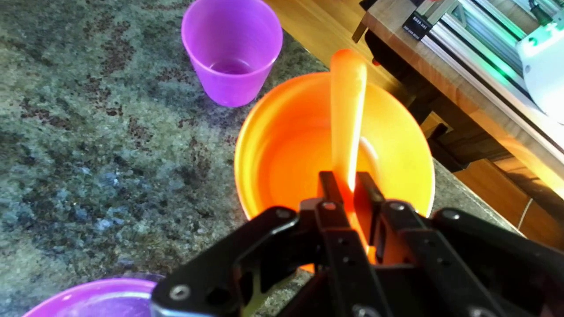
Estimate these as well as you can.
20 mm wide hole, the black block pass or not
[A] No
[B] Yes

[A]

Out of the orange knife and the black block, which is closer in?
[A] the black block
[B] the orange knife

[B]

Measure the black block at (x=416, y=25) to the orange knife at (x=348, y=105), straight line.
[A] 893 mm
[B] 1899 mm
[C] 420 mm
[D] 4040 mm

[C]

